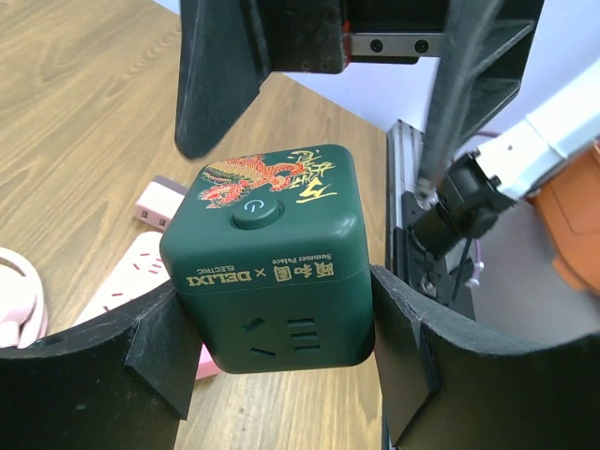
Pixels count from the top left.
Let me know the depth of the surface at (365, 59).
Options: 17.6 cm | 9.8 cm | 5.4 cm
17.6 cm
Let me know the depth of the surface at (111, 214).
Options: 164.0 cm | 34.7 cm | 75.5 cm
34.7 cm
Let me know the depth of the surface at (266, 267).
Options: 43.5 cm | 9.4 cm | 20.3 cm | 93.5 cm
9.4 cm
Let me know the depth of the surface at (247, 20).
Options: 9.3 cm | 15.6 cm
15.6 cm
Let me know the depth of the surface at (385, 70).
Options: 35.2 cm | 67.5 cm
67.5 cm
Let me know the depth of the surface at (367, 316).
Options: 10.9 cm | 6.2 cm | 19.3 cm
10.9 cm
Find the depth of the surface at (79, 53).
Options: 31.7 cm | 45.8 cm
45.8 cm
